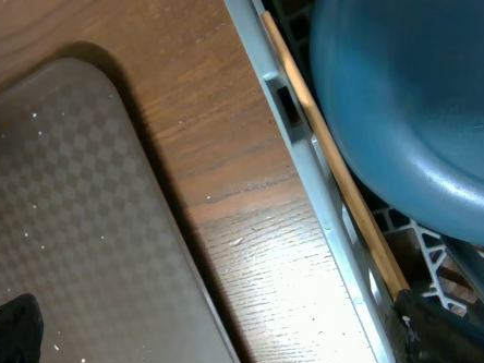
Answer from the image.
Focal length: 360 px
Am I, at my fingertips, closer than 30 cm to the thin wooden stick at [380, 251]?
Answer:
Yes.
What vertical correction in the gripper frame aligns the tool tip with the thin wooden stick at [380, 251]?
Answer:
Down: 3.7 cm.
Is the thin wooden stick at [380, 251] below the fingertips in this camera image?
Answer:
No.
